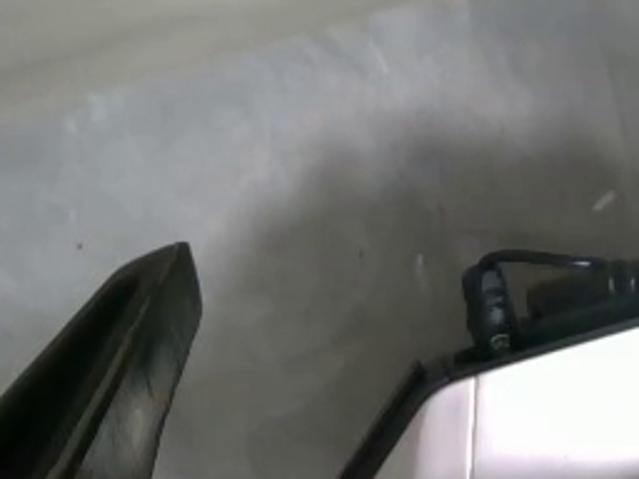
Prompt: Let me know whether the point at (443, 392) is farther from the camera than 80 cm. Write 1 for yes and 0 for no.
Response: 0

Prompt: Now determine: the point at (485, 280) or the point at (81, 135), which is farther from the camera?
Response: The point at (81, 135)

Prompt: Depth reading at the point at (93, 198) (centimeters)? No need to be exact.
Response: 67 cm

